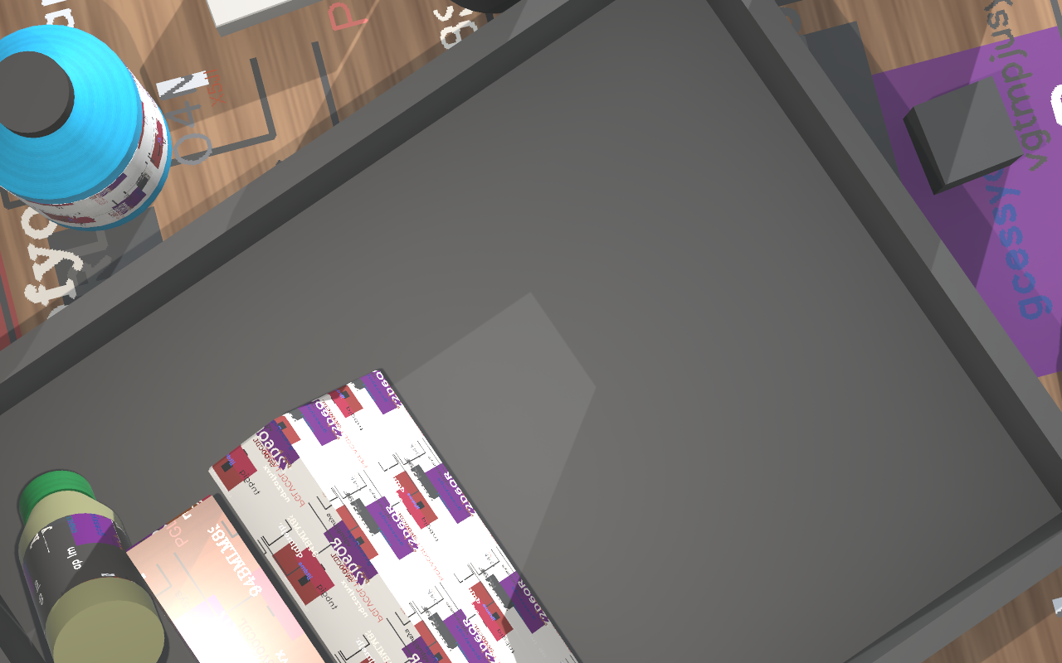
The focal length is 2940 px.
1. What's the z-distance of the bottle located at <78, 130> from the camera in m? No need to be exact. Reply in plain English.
From the viewpoint of this photo, the bottle located at <78, 130> is 1.09 m away.
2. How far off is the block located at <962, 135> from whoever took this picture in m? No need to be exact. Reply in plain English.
The camera sees the block located at <962, 135> at a depth of 1.19 m.
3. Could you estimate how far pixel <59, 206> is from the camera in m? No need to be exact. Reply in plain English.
The camera is separated from pixel <59, 206> by 1.13 m.
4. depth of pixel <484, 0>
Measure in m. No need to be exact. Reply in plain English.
In this image, the depth of pixel <484, 0> is roughly 1.20 m.
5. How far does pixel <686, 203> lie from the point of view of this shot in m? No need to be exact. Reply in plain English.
From the lens, pixel <686, 203> is about 1.22 m away.
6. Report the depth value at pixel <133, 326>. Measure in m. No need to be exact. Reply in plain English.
The distance from the camera to pixel <133, 326> is 1.21 m.
